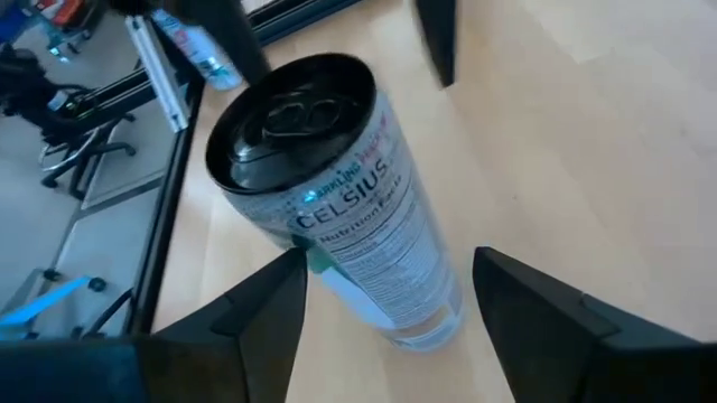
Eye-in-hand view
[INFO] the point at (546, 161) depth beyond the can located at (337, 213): 6 inches
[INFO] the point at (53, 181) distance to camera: 96 inches
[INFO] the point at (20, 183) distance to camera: 103 inches
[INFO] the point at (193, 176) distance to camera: 15 inches
